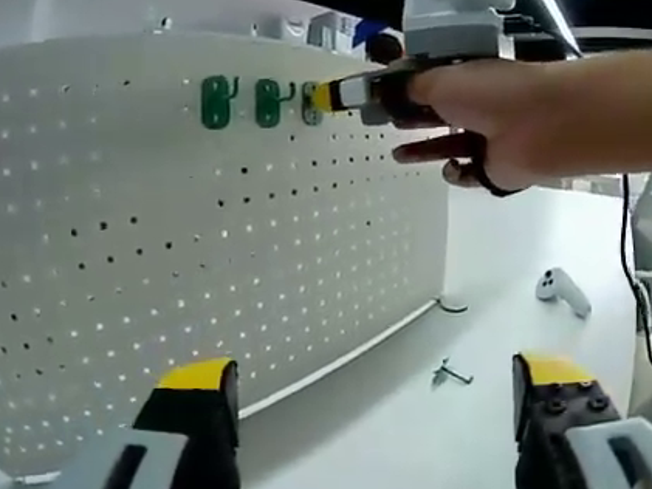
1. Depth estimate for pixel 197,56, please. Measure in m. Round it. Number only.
0.22
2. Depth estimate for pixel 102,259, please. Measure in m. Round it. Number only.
0.21
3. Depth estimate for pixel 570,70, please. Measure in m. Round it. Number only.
0.10
